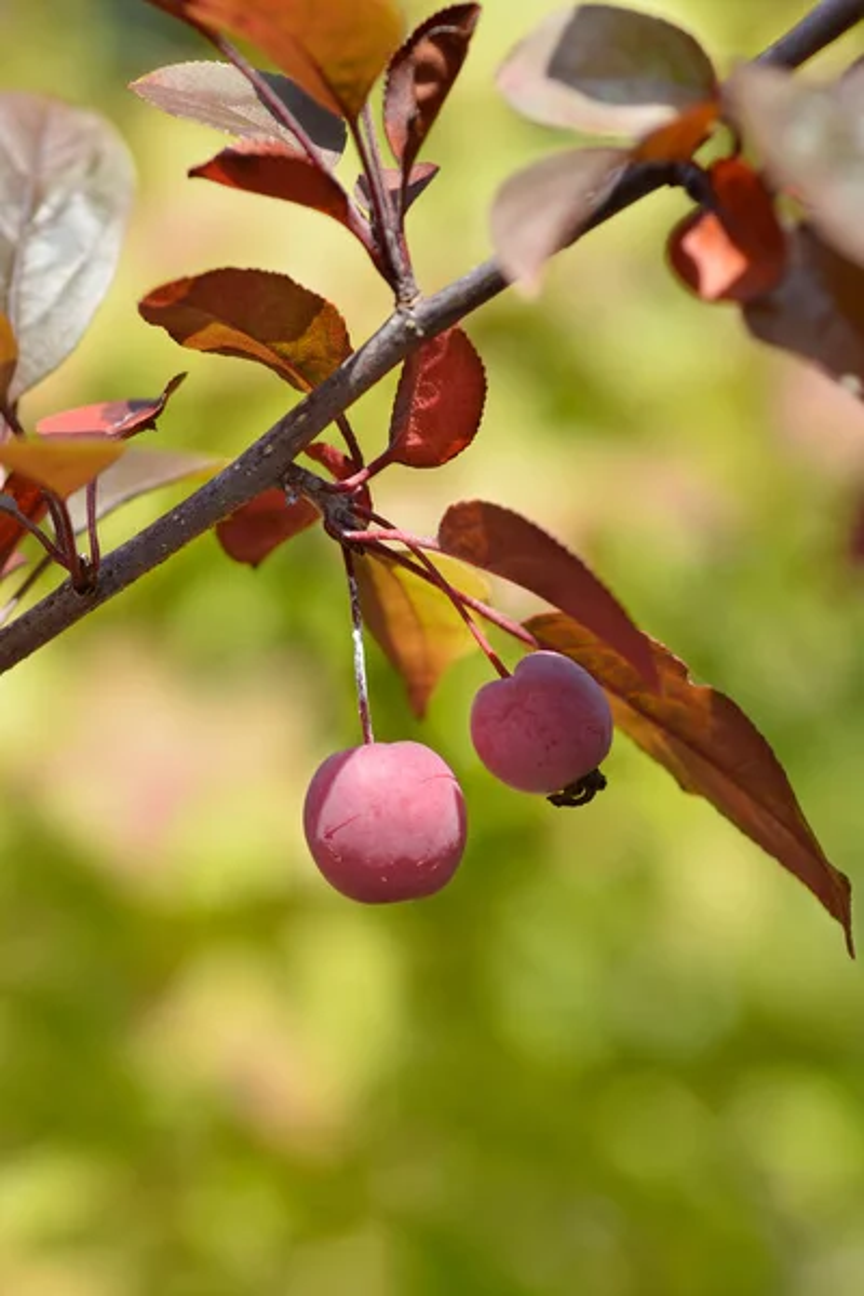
Among the thin twig at (359,646) and the reddish leaf at (705,754), which one is larger lengthwise?
the reddish leaf

Exceeds 3.4 centimeters in width: the crabapple at (385,821)?
no

Estimate how far from the lens the crabapple at (385,821) is.
30 centimeters

